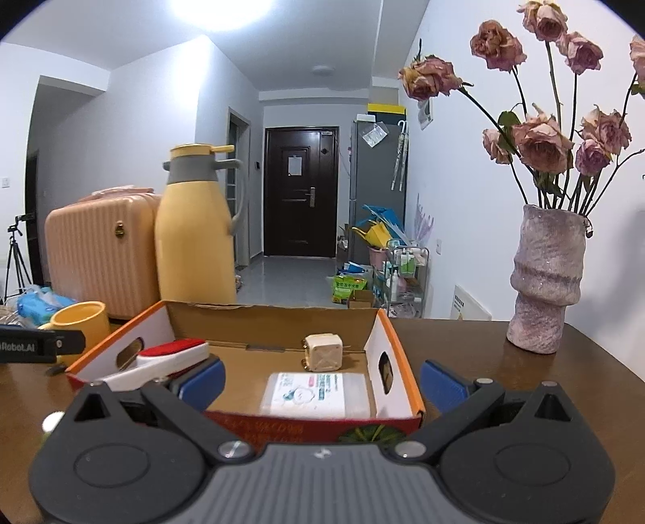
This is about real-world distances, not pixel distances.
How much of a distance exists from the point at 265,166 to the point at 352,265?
8.635ft

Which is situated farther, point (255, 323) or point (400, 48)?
point (400, 48)

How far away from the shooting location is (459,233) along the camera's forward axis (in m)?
1.413

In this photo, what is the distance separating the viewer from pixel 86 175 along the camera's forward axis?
97.81 inches

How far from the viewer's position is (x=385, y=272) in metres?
2.333

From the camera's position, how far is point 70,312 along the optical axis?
0.353 metres

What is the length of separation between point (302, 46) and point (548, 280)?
3.499 m

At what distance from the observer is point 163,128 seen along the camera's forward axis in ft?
7.628

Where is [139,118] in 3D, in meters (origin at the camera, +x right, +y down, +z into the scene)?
(-1.912, -1.791, 2.292)

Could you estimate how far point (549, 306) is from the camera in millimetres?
391

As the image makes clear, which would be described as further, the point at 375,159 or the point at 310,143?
the point at 310,143

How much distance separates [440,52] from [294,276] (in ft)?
9.969

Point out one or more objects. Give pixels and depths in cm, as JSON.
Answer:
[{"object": "box", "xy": [277, 319], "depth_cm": 42.3}]

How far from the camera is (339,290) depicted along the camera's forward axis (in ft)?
9.103

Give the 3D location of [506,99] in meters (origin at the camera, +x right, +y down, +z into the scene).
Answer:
(0.670, -0.702, 0.777)

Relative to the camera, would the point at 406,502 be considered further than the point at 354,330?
No

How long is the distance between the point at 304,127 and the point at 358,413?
484.6 cm

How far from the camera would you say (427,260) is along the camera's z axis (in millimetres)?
1949
